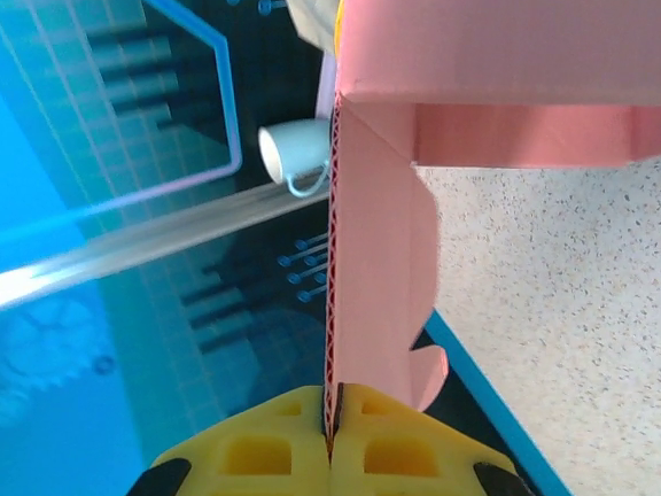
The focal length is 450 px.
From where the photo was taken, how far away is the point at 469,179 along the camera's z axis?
0.447 m

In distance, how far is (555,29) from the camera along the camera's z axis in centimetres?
7.2

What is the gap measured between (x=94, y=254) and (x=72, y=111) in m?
0.238

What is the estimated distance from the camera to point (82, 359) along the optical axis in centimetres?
60.3

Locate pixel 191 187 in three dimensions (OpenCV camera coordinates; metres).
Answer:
(-0.222, -0.096, 0.708)

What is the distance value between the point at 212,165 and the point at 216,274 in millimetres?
171

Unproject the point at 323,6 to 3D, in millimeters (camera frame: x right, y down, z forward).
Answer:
(-8, -258, 474)

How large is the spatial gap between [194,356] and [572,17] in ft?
2.036

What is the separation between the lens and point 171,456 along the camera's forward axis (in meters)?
0.063

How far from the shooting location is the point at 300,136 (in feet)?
2.154

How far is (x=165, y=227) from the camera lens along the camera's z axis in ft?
2.370

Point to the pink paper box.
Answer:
(376, 257)

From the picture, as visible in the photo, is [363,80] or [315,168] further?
[315,168]

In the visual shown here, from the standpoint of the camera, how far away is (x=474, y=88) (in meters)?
0.075

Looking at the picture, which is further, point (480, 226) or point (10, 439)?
point (10, 439)

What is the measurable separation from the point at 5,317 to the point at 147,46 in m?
0.435

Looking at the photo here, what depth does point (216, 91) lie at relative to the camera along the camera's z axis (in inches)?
23.79

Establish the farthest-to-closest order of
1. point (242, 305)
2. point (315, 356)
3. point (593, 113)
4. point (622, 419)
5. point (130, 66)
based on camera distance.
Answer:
point (242, 305), point (315, 356), point (130, 66), point (622, 419), point (593, 113)
